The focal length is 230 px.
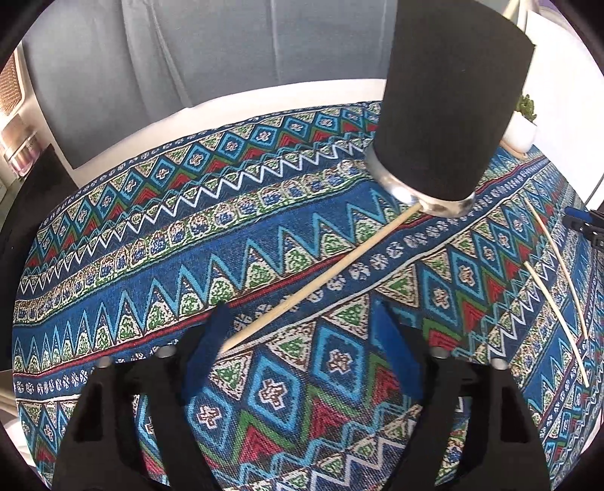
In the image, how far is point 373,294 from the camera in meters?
0.128

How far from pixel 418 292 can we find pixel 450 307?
0.025 meters

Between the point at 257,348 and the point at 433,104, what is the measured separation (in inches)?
6.95

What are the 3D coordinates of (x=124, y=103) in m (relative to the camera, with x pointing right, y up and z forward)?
(-0.259, 0.210, 0.218)

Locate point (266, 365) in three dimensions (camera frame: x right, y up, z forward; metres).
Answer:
(-0.017, -0.061, 0.106)

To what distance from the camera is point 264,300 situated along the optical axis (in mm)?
127

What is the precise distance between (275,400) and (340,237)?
10.5cm

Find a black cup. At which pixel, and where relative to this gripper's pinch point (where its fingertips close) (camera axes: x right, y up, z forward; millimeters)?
(449, 110), offset (92, 118, -27)

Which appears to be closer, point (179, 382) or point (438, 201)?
point (179, 382)

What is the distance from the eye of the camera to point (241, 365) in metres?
0.106

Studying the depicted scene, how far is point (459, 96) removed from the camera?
0.305 feet

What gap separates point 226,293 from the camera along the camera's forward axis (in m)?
0.129

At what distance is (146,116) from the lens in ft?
0.836

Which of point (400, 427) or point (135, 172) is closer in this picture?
point (400, 427)

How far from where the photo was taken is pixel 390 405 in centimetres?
9.2

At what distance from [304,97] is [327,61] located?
7.8 centimetres

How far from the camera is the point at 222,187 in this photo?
178 mm

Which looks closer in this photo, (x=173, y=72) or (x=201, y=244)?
(x=201, y=244)
